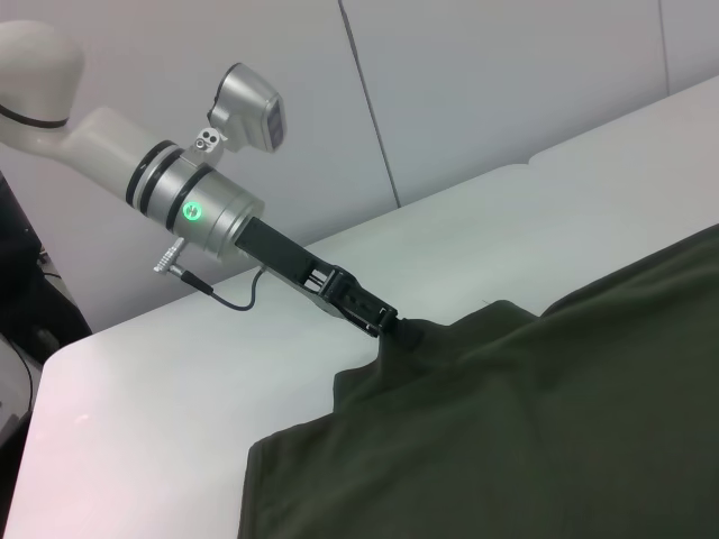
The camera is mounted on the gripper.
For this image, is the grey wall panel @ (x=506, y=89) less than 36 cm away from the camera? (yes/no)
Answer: no
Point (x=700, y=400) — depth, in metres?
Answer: 0.404 m
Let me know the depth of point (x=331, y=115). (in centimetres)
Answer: 77.9 cm
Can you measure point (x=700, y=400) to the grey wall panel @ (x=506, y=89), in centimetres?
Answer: 52.1 cm
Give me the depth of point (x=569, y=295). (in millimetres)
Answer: 543 mm
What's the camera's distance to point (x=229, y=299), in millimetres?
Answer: 737 mm
